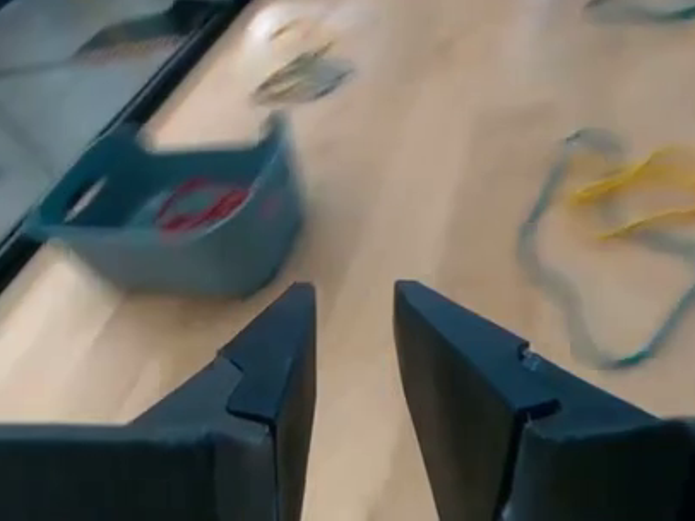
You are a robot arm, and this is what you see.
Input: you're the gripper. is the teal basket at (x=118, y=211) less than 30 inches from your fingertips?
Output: yep
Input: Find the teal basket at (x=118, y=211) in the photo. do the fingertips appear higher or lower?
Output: lower
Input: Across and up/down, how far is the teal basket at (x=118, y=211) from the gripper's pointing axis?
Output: left 5.4 inches, down 2.8 inches
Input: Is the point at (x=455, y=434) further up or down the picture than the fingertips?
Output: down
